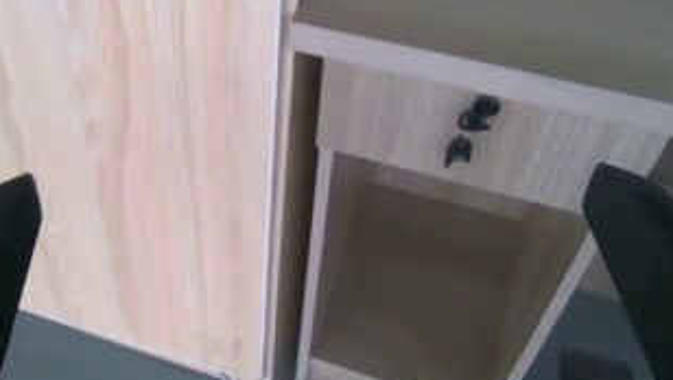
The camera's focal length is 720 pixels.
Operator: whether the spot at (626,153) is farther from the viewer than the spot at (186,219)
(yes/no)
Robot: No.
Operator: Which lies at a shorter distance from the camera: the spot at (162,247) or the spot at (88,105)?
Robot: spot at (88,105)
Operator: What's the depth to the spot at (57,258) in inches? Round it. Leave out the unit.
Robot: 36
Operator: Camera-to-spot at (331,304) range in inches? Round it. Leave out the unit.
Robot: 42
